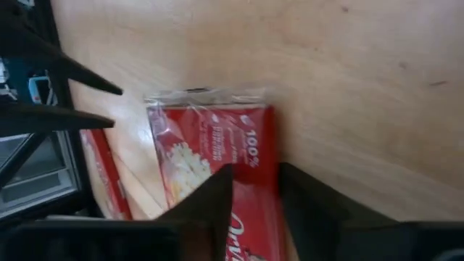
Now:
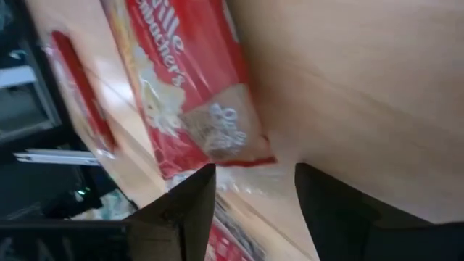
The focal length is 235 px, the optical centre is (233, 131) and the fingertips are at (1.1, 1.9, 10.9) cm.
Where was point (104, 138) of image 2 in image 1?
[123, 216]
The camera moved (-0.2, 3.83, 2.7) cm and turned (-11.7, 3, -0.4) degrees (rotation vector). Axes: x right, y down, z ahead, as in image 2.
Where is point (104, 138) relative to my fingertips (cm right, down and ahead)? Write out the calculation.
Same point in image 1: (123, 216)
Lens distortion: small
Corrected for the turn = (123, 216) rotated by (11.7, -3, 0.4) degrees = (113, 165)
Shift in y = 165 − 138 = 27 px
Pixels from centre = 165 − 131 = 34 px
Depth = (focal length × move down − pixels from centre × move ahead) / shift = (235 × 3.83 − 34 × 2.7) / 27 = (900.05 − 91.8) / 27 = 808.25 / 27 = 29.9 cm
Right of the camera = (x − centre x) × depth / focal length = (104 − 233) × 29.9 / 235 = -16.4 cm
Down from the camera = (y − centre y) × depth / focal length = (138 − 131) × 29.9 / 235 = 0.9 cm
Offset = (right, down, depth) − fingertips = (-16.4, 0.9, 29.9) − (1.1, 1.9, 10.9) = (-17.5, -1.0, 19.0) cm
Between the fingers? no
